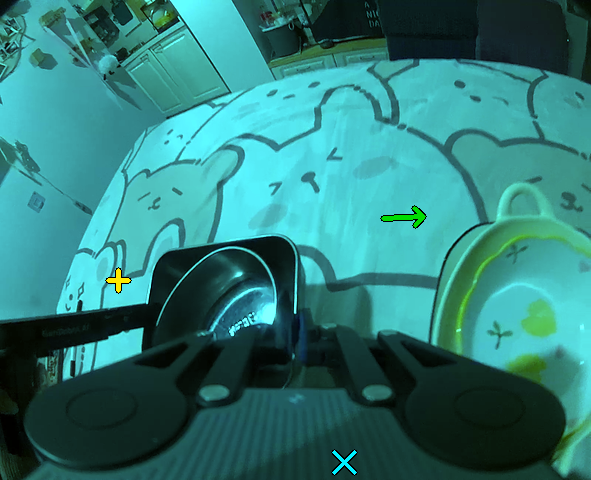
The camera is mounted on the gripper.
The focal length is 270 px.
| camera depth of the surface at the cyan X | 3.7 centimetres |
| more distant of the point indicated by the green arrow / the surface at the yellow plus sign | the surface at the yellow plus sign |
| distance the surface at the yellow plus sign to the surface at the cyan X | 46.3 centimetres |
